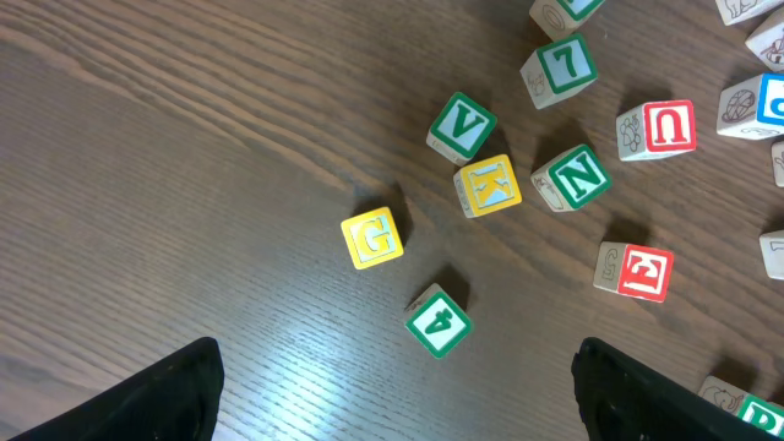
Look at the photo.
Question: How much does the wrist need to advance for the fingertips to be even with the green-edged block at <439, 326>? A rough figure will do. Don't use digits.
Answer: one hundred eleven millimetres

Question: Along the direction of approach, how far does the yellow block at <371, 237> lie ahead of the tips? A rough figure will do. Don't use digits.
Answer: one hundred thirty-four millimetres

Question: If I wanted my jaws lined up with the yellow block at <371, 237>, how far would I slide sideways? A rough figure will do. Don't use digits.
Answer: left: thirteen millimetres

